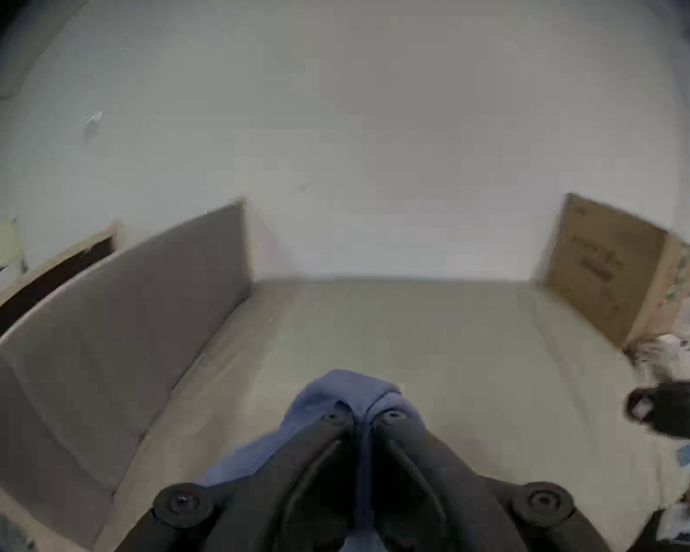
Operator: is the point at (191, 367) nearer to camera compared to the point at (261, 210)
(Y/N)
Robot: Y
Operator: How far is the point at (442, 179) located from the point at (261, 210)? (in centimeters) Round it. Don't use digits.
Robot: seventy-eight centimetres
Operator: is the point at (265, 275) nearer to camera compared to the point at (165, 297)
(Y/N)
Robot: N
